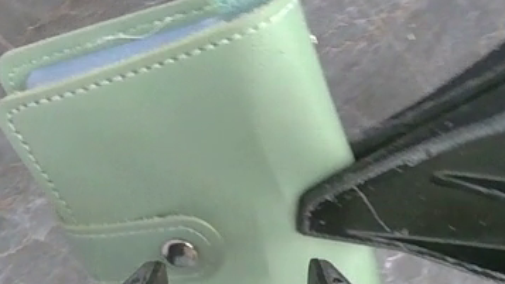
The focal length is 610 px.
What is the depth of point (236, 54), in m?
0.128
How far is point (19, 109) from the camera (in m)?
0.134
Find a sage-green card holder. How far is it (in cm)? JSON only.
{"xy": [170, 120], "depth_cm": 13.7}
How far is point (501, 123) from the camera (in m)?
0.137
